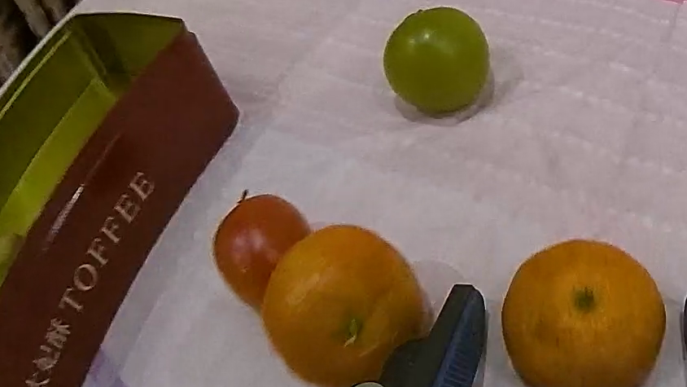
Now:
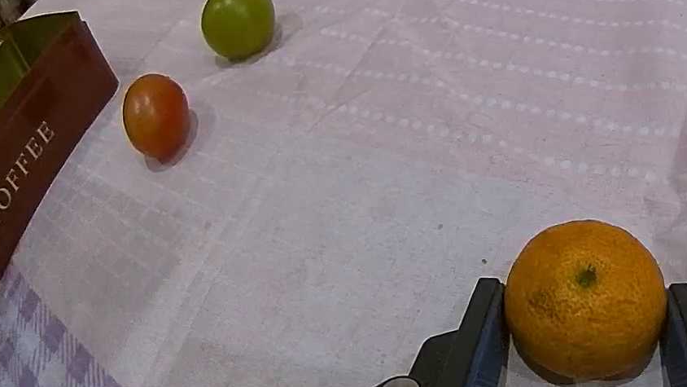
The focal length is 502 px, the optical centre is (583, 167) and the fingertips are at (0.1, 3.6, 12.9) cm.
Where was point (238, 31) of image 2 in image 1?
[442, 77]
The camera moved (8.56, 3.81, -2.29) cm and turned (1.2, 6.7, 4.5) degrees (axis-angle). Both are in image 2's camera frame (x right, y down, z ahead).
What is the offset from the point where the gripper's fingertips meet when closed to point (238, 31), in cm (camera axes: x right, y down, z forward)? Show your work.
Match in image 1: (442, 77)
Lens distortion: too large to triangulate
Depth by eye ~ 17.5 cm
Right of the camera ~ -15.0 cm
Down from the camera ~ -5.9 cm
From the fingertips = (right, down, depth) - fingertips = (-15.0, -5.9, 17.5) - (0.1, 3.6, 12.9) = (-15.1, -9.5, 4.6) cm
Is that point where the fingertips would close? no
